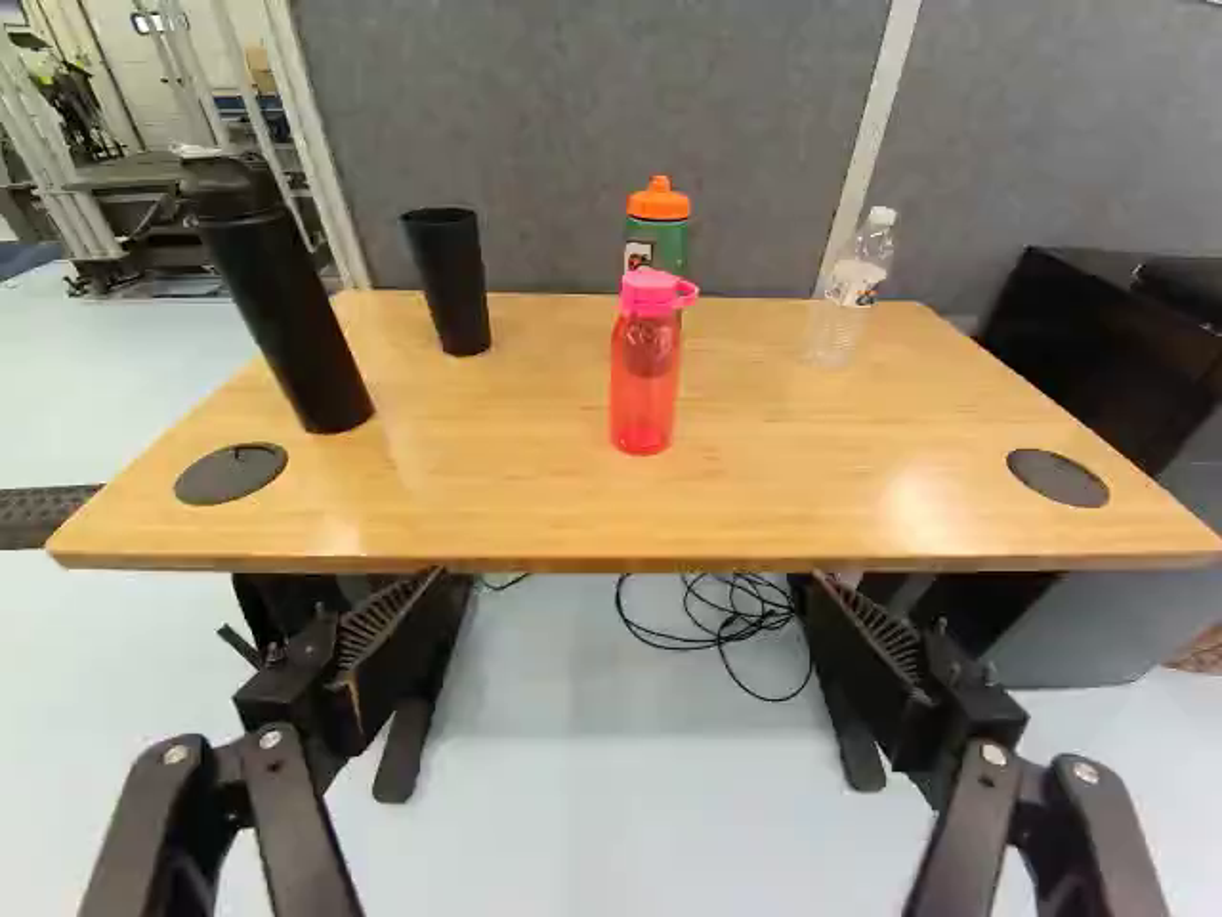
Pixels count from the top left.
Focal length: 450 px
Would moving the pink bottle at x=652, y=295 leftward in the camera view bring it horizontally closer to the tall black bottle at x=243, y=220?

yes

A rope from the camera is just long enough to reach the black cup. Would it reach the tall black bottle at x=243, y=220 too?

yes

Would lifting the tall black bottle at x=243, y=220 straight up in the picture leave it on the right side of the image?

no

